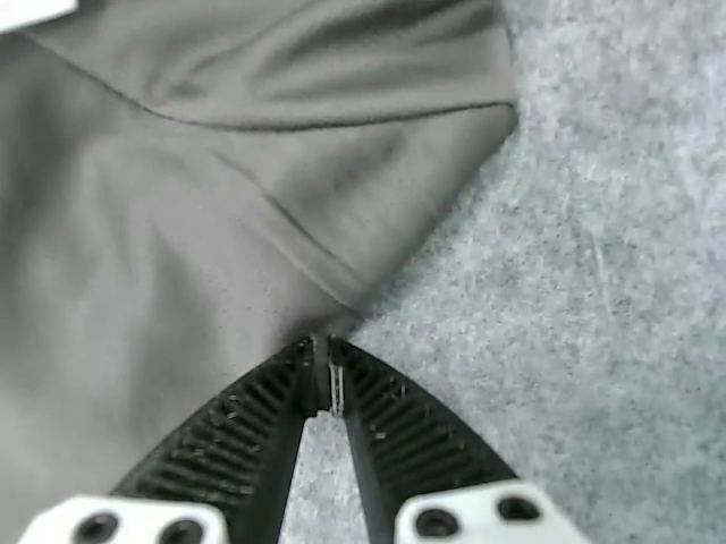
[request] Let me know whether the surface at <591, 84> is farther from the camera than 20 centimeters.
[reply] No
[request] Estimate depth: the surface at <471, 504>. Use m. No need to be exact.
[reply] 0.08 meters.
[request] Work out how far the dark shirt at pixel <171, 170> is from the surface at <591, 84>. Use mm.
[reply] Around 107 millimeters.
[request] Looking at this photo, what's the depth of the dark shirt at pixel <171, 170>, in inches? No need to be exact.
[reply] Its depth is about 5 inches.
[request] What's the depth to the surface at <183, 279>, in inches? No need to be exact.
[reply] 6 inches from the camera.
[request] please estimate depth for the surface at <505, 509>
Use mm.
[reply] The depth is 86 millimeters.
